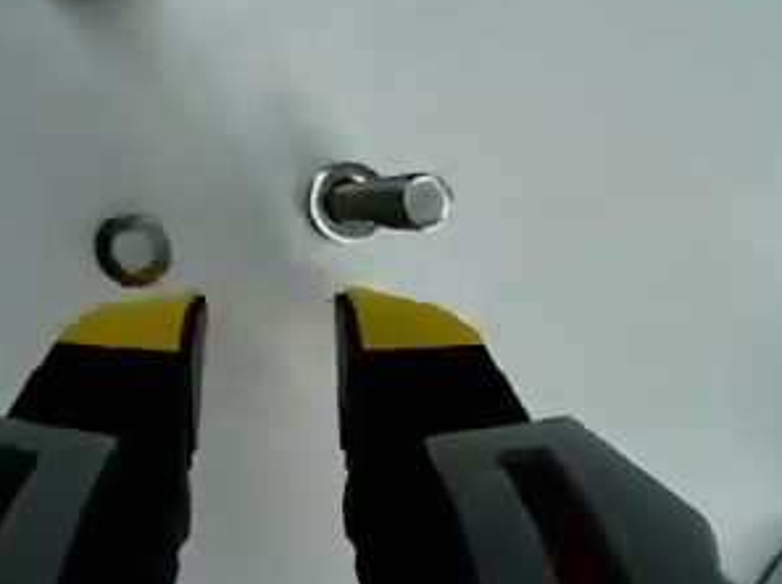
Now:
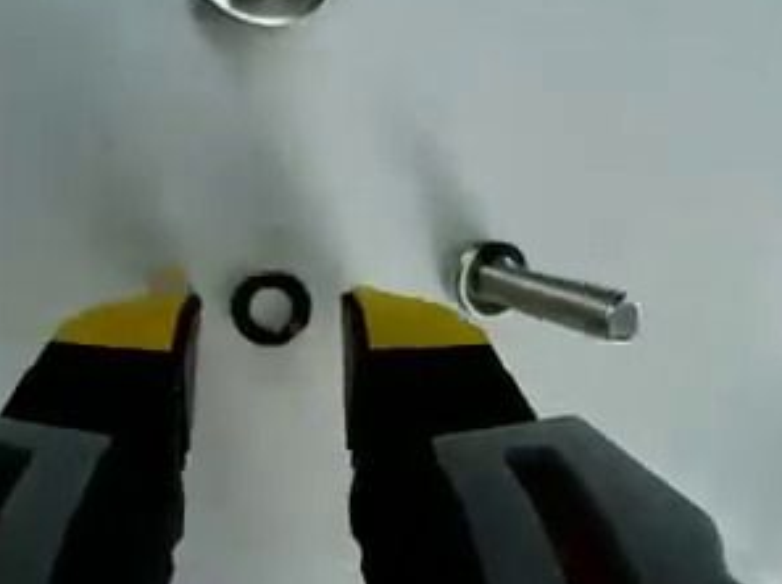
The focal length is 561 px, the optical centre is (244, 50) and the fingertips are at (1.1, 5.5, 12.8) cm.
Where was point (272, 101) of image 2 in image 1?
[121, 55]
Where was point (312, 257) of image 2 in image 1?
[178, 202]
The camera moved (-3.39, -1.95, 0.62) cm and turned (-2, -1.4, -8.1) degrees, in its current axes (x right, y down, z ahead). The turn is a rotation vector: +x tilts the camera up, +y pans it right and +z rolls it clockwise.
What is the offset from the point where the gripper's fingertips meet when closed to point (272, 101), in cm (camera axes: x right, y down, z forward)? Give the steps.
In image 1: (121, 55)
Lens distortion: small
Corrected for the turn = (121, 55) rotated by (2, 1.4, 8.1) degrees = (137, 19)
Disparity in x = 137 − 272 = -135 px
Pixels from centre = 137 − 244 = -107 px
Depth = (focal length × move right − pixels from centre × move ahead) / disparity = (561 × (-3.39) − (-107) × 0.62) / (-135) = (-1901.79 − (-66.34)) / (-135) = -1835.45 / (-135) = 13.6 cm
Right of the camera = (x − centre x) × depth / focal length = (272 − 244) × 13.6 / 561 = 0.7 cm
Down from the camera = (y − centre y) × depth / focal length = (101 − 50) × 13.6 / 561 = 1.2 cm
Offset = (right, down, depth) − fingertips = (0.7, 1.2, 13.6) − (1.1, 5.5, 12.8) = (-0.4, -4.3, 0.8) cm
Between the fingers? no
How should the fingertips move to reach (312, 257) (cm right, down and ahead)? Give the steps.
In image 1: (178, 202)
Lens distortion: small
Corrected for the turn = (178, 202) rotated by (2, 1.4, 8.1) degrees = (173, 171)
Disparity in x = 173 − 312 = -139 px
Pixels from centre = 173 − 244 = -71 px
Depth = (focal length × move right − pixels from centre × move ahead) / disparity = (561 × (-3.39) − (-71) × 0.62) / (-139) = (-1901.79 − (-44.02)) / (-139) = -1857.77 / (-139) = 13.4 cm
Right of the camera ≈ 1.7 cm
Down from the camera ≈ 5.2 cm
Offset = (right, down, depth) − fingertips = (1.7, 5.2, 13.4) − (1.1, 5.5, 12.8) = (0.6, -0.3, 0.6) cm
Between the fingers? maybe
